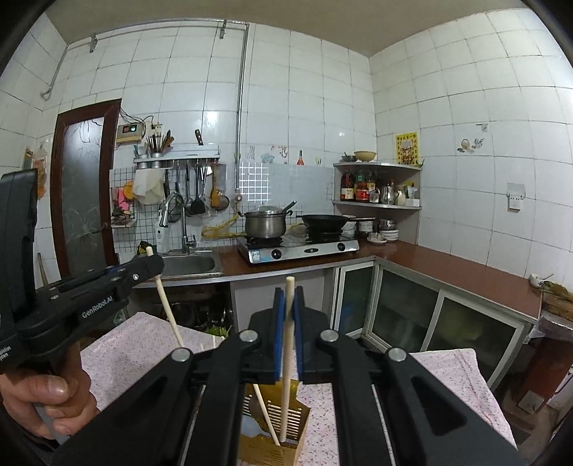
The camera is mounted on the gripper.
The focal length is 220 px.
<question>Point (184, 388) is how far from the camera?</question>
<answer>2.1 inches</answer>
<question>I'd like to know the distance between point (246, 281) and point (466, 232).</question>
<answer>59.2 inches</answer>
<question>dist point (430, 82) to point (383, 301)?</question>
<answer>70.5 inches</answer>
